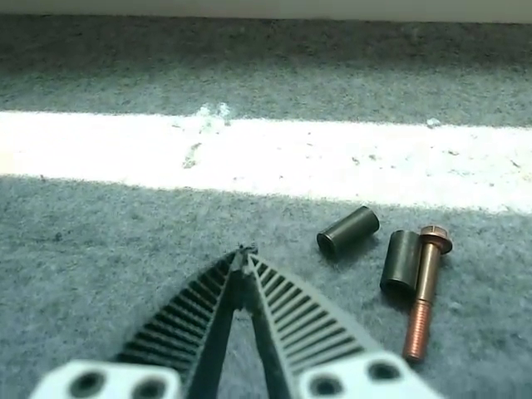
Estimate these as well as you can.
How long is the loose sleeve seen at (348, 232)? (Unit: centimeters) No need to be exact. approx. 4 cm
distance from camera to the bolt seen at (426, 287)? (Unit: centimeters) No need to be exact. approx. 20 cm
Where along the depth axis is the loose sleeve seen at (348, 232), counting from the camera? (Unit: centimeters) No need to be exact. approx. 21 cm
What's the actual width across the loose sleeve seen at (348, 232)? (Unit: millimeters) approx. 16 mm
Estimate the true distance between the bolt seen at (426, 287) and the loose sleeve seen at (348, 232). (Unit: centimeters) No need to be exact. approx. 5 cm
